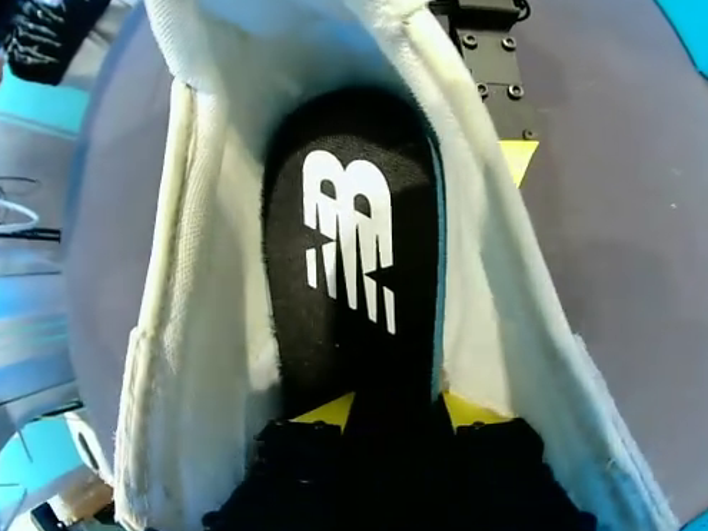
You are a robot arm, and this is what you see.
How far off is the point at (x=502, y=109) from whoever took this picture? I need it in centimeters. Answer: ~7.6 cm
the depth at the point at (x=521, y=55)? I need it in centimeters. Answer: ~11.3 cm
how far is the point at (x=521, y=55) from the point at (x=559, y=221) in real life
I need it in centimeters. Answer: ~9.5 cm
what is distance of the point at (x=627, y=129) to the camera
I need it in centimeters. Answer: ~9.8 cm
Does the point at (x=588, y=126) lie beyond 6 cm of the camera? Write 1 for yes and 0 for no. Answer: 1
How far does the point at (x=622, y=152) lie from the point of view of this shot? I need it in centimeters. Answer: ~9.9 cm
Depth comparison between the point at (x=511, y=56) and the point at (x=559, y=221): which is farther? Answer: the point at (x=559, y=221)
